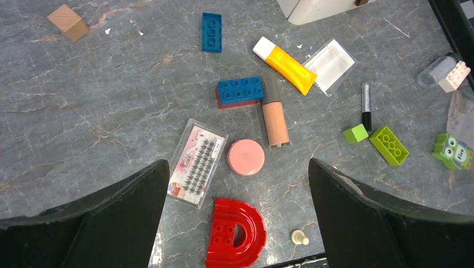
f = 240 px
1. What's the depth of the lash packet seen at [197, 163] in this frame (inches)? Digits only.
14.1
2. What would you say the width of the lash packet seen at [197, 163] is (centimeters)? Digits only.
6.5
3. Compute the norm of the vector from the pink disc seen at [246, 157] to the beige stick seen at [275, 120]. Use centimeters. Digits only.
7.2
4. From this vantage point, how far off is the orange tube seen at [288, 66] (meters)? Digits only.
0.398
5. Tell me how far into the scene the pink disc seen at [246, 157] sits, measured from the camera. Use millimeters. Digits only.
361
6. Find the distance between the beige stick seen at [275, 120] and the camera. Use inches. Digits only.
14.5
